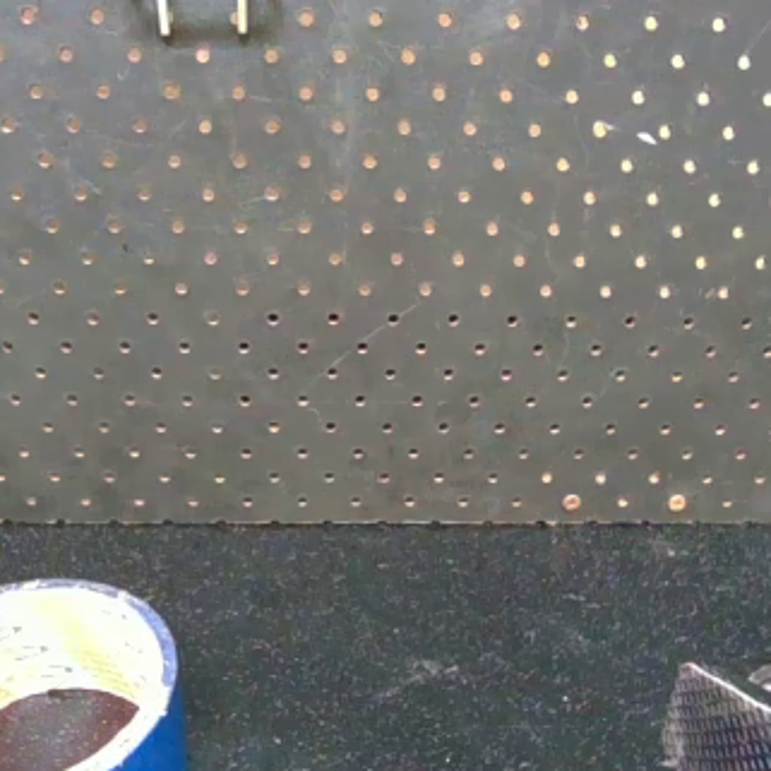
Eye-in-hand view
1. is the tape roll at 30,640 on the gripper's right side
No.
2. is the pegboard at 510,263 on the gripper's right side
Yes.
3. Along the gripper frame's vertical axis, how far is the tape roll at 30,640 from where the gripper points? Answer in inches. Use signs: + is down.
4.7
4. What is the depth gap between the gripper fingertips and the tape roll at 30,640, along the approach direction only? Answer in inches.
5.4
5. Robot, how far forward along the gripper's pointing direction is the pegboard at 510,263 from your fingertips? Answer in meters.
0.251
